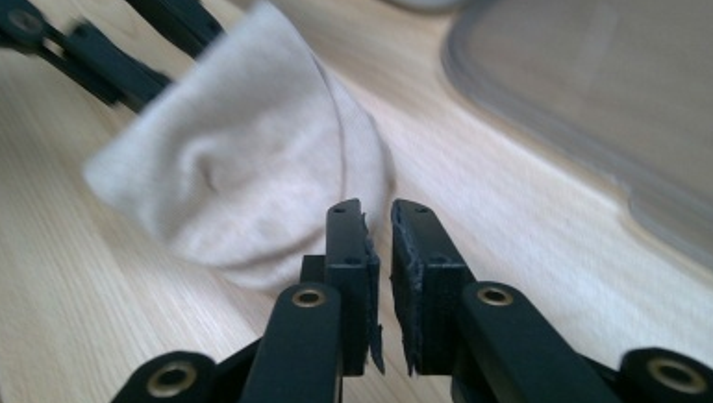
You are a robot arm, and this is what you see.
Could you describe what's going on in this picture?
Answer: A pair of black gripper jaws points toward a pale, crumpled cloth. Another black mechanical part reaches in from the upper left, right by the cloth. A greyish, see-through item with rounded edges sits at the upper right.
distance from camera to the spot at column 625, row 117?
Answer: 0.147 meters.
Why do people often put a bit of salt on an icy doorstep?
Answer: To help melt the ice
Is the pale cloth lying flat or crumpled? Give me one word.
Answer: Crumpled
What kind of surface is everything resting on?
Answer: A light wood-grain surface
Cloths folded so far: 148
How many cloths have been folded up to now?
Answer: 148 cloths
